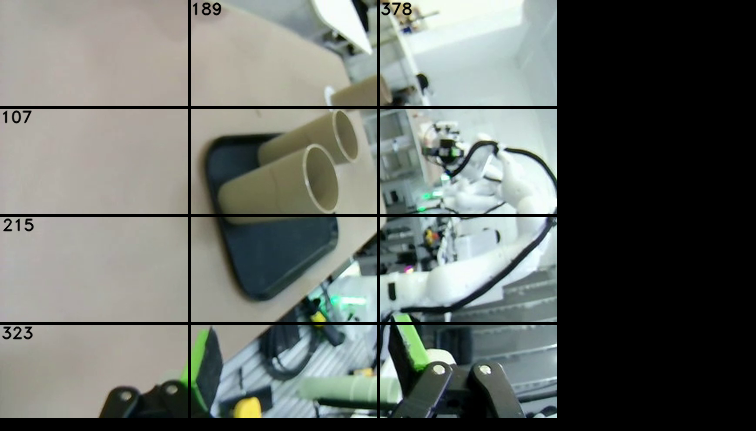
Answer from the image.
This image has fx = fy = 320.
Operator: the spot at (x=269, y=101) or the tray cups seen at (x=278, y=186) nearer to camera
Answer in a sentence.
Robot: Comparing the spot at (x=269, y=101) and the tray cups seen at (x=278, y=186), the smaller distance from the camera belongs to the tray cups seen at (x=278, y=186).
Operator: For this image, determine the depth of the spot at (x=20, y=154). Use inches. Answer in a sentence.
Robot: Relative to the camera, the spot at (x=20, y=154) sits at a depth of 9.4 inches.
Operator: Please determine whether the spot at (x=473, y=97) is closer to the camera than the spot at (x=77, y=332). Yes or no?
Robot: no
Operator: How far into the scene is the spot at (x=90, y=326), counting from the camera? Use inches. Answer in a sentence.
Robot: From the lens, the spot at (x=90, y=326) is about 10.7 inches away.
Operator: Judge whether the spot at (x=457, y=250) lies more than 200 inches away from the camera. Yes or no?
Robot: no
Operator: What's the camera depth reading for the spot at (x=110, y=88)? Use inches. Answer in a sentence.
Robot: From the look of it, the spot at (x=110, y=88) is 13.1 inches from the camera.
